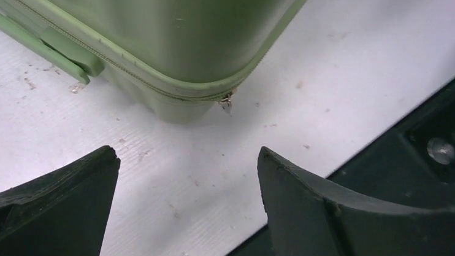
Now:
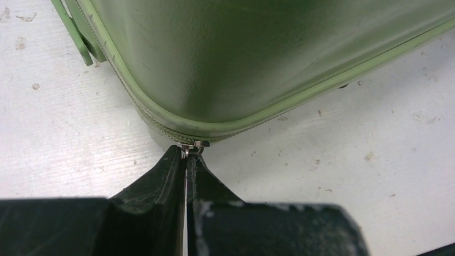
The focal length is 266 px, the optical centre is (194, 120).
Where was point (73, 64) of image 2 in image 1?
[9, 94]
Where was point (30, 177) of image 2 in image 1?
hidden
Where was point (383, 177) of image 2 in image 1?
[316, 98]
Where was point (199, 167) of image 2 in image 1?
on the gripper
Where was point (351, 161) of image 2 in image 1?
[285, 94]
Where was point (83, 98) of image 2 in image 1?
[30, 121]
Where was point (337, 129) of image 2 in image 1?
[266, 70]
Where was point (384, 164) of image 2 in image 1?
[313, 86]
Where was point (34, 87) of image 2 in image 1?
out of view
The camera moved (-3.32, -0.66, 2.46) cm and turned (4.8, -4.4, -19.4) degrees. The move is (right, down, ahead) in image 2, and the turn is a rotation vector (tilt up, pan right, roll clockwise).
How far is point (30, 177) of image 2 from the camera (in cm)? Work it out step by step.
Match in image 1: hidden, so can't triangulate
Estimated depth ~ 23.2 cm
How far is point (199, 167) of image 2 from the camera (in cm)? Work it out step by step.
Match in image 1: it moves with the camera, so can't triangulate
Estimated depth ~ 10.8 cm
